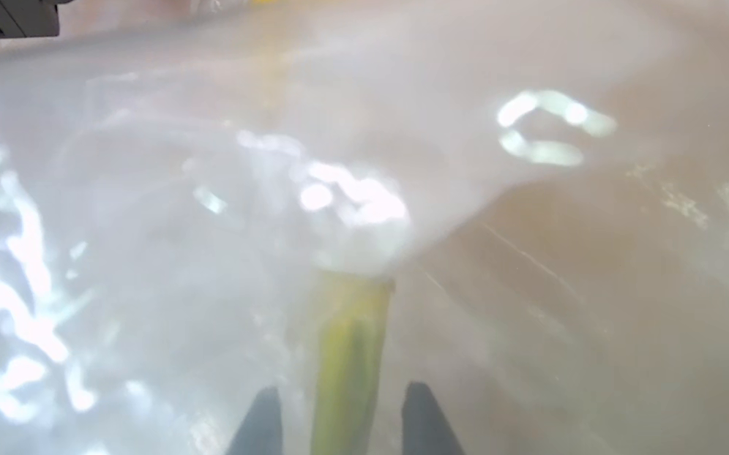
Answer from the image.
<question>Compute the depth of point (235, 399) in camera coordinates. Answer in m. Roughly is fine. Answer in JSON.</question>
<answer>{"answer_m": 0.15}</answer>
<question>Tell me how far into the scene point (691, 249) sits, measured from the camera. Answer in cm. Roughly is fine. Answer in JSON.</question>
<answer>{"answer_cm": 13}</answer>
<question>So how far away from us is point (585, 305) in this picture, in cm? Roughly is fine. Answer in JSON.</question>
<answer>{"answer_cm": 14}</answer>
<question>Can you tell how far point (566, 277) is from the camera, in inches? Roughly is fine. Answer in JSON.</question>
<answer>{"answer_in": 6}</answer>
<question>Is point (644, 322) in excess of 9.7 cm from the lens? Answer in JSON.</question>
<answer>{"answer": true}</answer>
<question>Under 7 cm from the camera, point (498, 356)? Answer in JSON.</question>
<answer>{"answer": false}</answer>
